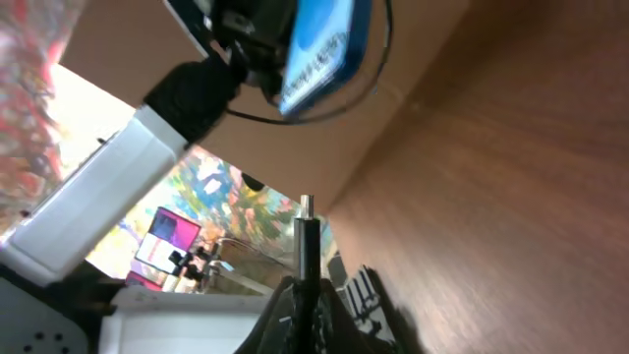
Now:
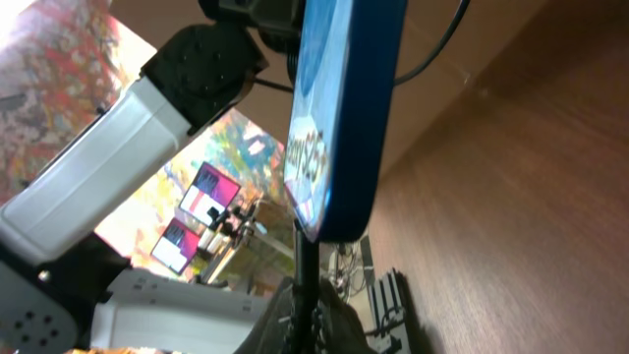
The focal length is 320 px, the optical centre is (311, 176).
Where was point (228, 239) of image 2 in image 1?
[193, 283]
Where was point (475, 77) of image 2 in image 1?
[407, 94]
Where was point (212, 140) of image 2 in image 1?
[167, 184]
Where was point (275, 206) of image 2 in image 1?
[239, 243]
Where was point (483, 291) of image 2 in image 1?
[439, 264]
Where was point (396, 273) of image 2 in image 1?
[367, 269]
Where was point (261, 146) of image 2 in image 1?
[218, 183]
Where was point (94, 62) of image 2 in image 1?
[28, 117]
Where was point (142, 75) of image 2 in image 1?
[144, 105]
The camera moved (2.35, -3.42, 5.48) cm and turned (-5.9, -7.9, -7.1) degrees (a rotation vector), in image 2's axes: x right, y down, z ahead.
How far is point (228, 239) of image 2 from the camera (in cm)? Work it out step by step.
Same point in image 1: (193, 283)
Lens distortion: small
Without the rotation = (193, 283) rotated by (5.9, 7.9, 7.1) degrees = (234, 232)
Disparity in y = 232 - 239 = -7 px, too small to triangulate
Estimated depth ≈ 219.5 cm
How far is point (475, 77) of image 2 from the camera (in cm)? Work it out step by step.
Same point in image 1: (407, 94)
Lens distortion: small
Without the rotation = (407, 94) rotated by (5.9, 7.9, 7.1) degrees = (474, 69)
Disparity in y = 69 - 77 = -8 px, too small to triangulate
Estimated depth ≈ 72.3 cm
